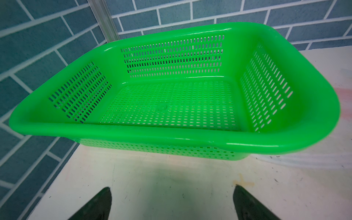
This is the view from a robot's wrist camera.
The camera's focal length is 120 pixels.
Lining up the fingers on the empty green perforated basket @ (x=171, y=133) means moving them 0.001 m to the right and 0.030 m up.
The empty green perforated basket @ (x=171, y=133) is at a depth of 0.105 m.
